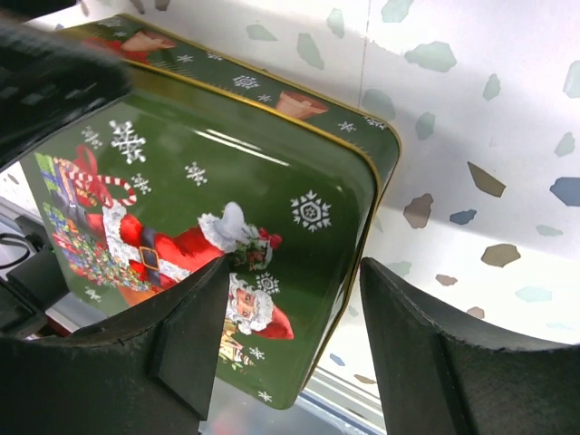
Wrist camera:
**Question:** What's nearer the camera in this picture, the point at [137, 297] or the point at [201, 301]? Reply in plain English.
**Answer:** Between the point at [137, 297] and the point at [201, 301], the one closer to the camera is the point at [201, 301].

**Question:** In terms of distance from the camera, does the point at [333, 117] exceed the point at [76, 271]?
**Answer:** no

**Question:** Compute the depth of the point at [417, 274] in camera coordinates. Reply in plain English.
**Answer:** Measured from the camera, the point at [417, 274] is 7 inches away.

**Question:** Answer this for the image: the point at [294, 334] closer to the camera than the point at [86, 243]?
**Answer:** yes

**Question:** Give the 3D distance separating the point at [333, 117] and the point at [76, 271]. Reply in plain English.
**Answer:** In the real scene, the point at [333, 117] and the point at [76, 271] are separated by 7 inches, point to point.

